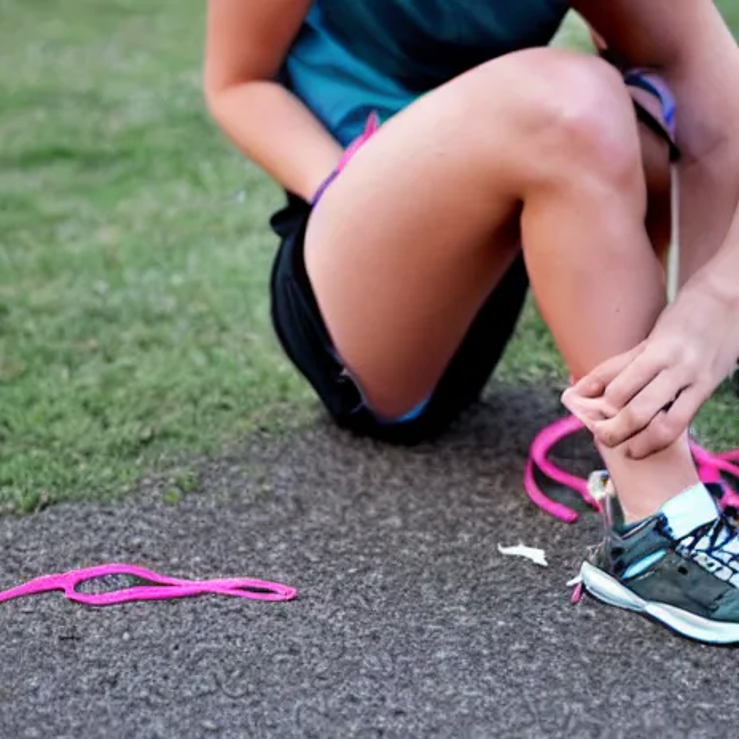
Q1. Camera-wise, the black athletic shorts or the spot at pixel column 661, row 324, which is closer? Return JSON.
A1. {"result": "spot at pixel column 661, row 324"}

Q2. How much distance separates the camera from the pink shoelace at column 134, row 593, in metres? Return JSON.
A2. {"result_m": 1.73}

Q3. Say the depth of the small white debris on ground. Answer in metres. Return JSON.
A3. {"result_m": 1.79}

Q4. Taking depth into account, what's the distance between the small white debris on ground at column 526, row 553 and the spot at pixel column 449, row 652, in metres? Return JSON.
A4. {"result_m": 0.18}

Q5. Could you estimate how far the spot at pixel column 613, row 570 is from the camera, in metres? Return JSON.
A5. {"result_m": 1.69}

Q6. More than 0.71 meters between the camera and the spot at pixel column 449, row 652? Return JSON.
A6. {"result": true}

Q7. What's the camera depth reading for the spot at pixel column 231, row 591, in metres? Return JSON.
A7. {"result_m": 1.73}

